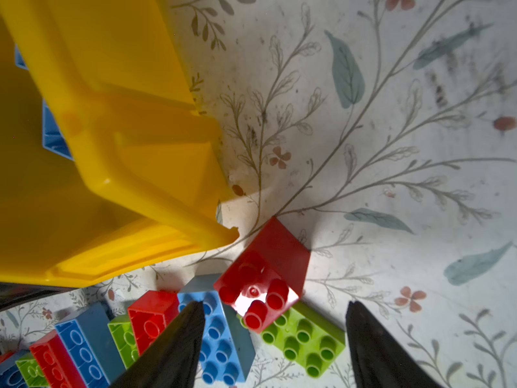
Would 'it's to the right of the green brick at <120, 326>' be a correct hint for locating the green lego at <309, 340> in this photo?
yes
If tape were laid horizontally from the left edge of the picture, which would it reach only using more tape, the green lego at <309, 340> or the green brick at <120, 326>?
the green lego
